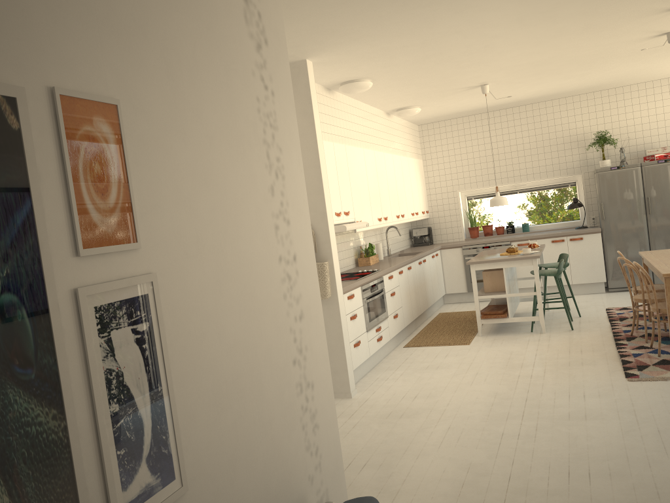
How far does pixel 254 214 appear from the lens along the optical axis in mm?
1551

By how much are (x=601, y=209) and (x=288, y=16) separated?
6029mm

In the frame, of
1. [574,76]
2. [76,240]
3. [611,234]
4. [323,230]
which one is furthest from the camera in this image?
[611,234]

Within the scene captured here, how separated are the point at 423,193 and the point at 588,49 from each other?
3848mm

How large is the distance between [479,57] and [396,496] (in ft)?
13.6

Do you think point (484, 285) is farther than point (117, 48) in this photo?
Yes

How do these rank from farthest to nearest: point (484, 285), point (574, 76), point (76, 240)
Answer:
point (574, 76) → point (484, 285) → point (76, 240)

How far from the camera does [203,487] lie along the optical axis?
123 centimetres

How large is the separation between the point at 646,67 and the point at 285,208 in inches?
279

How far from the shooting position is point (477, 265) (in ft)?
21.6

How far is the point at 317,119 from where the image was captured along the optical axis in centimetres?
494

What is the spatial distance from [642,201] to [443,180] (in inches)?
114

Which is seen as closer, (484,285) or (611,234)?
(484,285)

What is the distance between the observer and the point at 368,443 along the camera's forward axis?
12.9 ft

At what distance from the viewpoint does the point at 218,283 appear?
4.47 feet

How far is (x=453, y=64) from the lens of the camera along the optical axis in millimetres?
5721

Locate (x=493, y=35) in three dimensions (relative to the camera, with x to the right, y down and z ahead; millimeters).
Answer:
(1335, -1786, 4904)

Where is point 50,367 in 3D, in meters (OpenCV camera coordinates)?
(-0.44, 0.19, 0.90)

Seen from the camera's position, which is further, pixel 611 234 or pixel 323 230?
pixel 611 234

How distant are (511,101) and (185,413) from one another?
8.17 metres

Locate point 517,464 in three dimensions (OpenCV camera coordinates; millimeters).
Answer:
(1049, 1251, 3341)

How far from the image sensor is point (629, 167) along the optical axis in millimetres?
7988

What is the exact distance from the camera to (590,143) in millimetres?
8382
